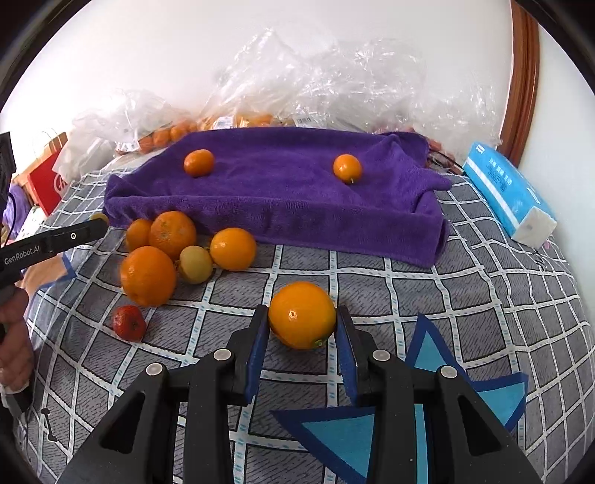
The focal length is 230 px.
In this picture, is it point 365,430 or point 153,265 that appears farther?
point 153,265

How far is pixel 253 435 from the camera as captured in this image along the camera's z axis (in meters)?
0.082

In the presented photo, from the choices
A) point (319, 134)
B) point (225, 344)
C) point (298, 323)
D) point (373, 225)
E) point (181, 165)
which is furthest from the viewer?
point (319, 134)

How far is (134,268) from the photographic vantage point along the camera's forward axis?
11.8cm

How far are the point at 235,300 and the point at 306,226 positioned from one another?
7.3cm

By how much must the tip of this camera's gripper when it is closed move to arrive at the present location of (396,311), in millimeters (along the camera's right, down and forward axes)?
(61, 2, 9)

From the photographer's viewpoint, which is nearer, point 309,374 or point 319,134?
point 309,374

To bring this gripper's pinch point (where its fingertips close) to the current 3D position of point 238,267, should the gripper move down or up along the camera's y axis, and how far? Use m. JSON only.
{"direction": "up", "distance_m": 0.027}

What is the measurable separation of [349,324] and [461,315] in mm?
99

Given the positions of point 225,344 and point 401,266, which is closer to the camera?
point 225,344

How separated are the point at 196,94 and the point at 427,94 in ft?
1.703

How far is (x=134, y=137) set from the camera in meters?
0.322

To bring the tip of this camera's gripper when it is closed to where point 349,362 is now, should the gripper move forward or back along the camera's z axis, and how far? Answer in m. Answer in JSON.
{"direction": "back", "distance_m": 0.055}

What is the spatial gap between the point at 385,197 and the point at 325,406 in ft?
0.673

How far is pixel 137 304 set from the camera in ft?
0.450

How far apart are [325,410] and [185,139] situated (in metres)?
0.380

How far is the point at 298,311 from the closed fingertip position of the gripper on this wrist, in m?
0.032

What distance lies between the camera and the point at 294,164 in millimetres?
271

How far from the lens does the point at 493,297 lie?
0.125m

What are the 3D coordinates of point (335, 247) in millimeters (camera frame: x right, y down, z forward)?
(26, -5, 174)

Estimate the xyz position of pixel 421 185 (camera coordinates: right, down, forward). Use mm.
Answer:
(111, -63, 187)

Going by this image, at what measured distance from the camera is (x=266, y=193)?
22.7cm

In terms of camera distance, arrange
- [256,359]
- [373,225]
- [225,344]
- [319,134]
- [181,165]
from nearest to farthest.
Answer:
[256,359]
[225,344]
[373,225]
[181,165]
[319,134]

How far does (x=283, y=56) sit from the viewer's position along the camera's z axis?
0.300 meters

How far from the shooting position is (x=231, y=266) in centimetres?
15.4

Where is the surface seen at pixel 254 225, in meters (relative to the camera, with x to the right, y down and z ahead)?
(-0.036, -0.022, 0.172)

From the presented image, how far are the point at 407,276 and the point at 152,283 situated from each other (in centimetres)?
17.8
